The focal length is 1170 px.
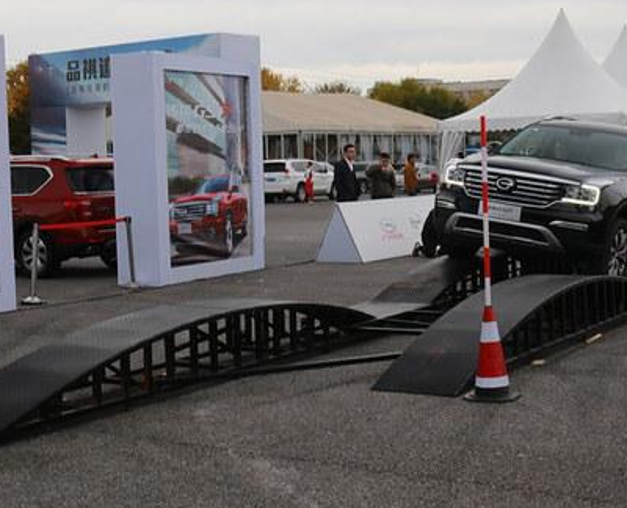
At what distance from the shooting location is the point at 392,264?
1799 centimetres

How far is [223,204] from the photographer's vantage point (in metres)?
17.2

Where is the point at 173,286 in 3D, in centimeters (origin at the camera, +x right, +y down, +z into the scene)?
(-189, 43, 1579)

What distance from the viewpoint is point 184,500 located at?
5.80m

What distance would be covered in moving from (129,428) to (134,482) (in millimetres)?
1281

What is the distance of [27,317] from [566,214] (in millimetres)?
5876

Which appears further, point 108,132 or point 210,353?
point 108,132

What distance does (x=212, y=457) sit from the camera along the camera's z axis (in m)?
6.66

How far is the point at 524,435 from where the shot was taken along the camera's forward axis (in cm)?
697

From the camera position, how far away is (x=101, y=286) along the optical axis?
16.0m

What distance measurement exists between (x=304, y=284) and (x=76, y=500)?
9.65m

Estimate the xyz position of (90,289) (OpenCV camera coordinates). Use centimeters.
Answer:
(-296, 47, 1558)

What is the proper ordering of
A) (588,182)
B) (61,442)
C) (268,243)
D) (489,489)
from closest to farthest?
(489,489)
(61,442)
(588,182)
(268,243)

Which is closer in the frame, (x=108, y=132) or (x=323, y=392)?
(x=323, y=392)

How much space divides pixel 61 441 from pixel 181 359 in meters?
2.85

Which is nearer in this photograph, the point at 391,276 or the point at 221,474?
the point at 221,474

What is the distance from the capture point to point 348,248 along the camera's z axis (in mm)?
18302

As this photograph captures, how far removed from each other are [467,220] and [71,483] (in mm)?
6976

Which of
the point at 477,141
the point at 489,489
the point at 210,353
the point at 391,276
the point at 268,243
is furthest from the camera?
the point at 477,141

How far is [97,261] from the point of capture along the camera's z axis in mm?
20311

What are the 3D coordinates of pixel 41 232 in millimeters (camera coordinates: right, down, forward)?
(-3859, -300, 16659)

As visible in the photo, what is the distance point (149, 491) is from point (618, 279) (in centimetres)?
652

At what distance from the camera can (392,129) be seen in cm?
5979
